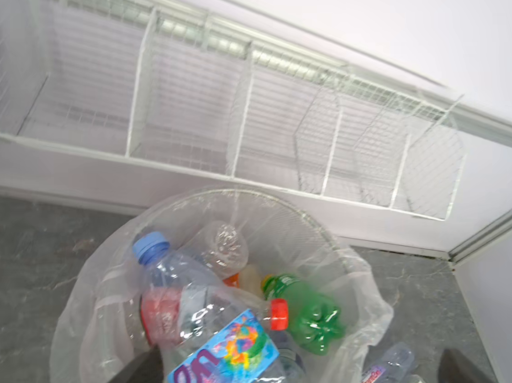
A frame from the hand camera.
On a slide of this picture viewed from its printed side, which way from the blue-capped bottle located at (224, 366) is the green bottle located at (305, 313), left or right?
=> right
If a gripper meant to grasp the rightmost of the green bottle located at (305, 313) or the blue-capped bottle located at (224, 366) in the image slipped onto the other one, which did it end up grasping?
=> the blue-capped bottle
